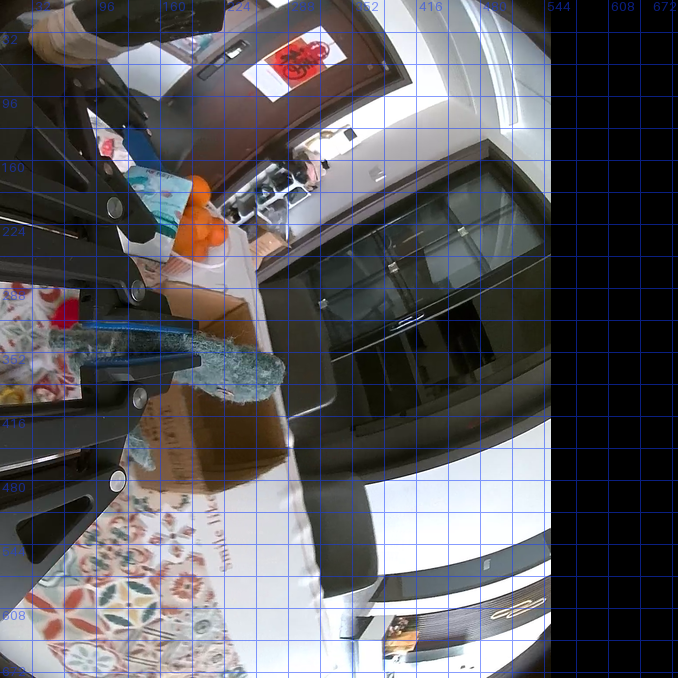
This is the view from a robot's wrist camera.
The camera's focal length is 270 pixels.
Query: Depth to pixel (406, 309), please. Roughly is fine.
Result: Approximately 5 feet.
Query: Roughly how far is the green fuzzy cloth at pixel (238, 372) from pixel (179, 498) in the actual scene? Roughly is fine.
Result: About 1 foot apart.
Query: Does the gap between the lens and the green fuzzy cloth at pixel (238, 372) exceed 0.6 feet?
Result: no
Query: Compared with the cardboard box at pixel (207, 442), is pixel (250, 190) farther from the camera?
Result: yes
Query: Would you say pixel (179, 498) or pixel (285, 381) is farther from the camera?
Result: Pixel (285, 381), by depth.
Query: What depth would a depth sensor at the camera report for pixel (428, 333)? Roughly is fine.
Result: About 10 feet.
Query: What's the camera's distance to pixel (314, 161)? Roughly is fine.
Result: I'd say 5 feet.
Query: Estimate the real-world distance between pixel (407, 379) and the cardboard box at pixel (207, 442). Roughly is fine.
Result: It's about 10 feet.
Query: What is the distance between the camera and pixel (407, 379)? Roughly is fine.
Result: Around 9 feet.
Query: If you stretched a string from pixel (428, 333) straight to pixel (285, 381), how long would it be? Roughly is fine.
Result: The distance is about 10 feet.
